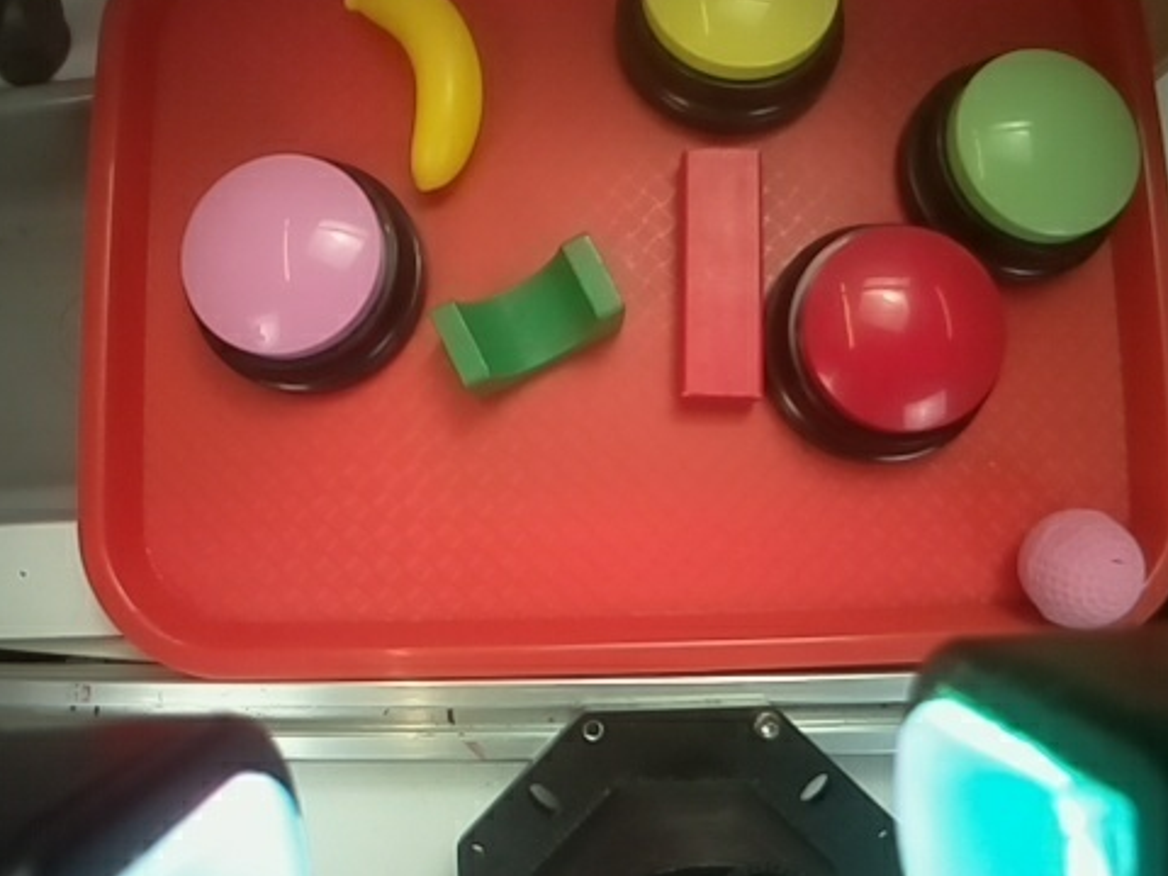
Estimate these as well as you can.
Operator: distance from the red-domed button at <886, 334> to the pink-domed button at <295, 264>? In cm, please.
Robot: 20.2 centimetres.
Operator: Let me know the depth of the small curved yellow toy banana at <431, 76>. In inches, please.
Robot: 11.3 inches.
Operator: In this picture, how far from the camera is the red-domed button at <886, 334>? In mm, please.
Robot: 269 millimetres.
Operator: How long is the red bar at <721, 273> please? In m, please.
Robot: 0.092 metres.
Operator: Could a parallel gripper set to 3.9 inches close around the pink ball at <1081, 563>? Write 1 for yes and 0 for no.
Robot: 1
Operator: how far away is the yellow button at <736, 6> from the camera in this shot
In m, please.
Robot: 0.274 metres.
